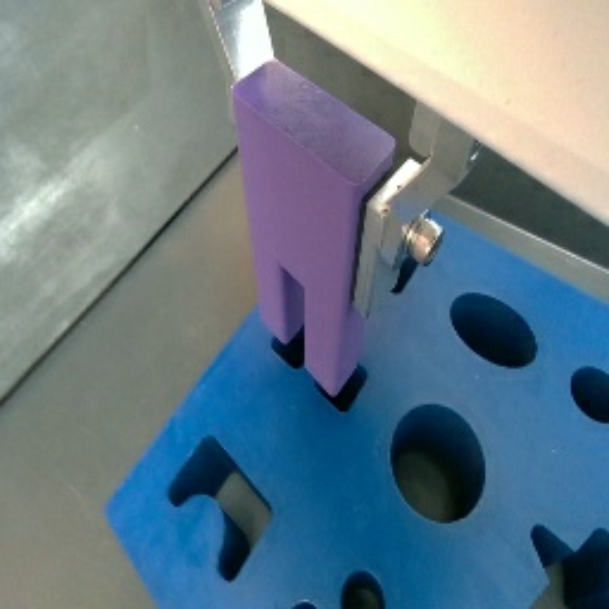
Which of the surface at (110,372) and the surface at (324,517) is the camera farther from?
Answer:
surface at (110,372)
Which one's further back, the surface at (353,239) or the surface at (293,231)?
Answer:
surface at (293,231)
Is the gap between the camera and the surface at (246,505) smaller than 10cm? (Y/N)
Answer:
N
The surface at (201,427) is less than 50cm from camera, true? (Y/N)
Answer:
Y
